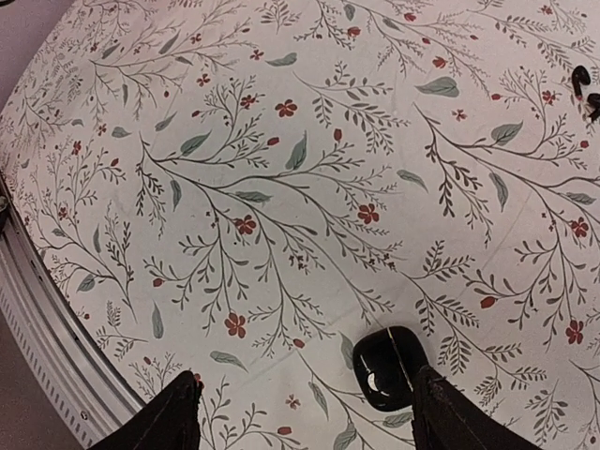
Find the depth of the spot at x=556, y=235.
0.175 m
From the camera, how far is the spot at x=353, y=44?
0.235 m
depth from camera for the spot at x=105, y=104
0.299 m
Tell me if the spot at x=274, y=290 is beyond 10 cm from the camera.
Yep
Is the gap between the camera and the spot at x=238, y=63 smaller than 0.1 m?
Nope
